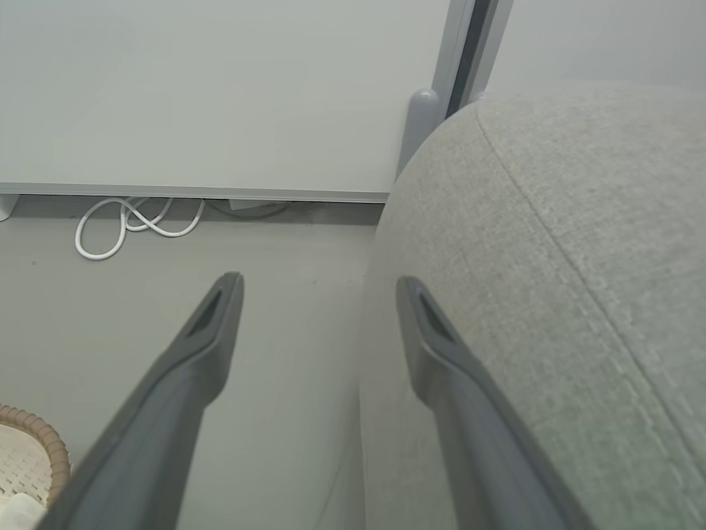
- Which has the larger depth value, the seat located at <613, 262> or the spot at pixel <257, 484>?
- the spot at pixel <257, 484>
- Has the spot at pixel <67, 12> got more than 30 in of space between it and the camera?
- no
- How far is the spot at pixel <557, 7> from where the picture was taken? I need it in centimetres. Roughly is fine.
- 47 cm
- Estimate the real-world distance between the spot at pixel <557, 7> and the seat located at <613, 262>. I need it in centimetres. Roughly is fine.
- 49 cm
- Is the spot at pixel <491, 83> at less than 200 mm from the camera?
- no
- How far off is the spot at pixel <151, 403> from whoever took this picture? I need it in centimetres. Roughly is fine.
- 7 cm
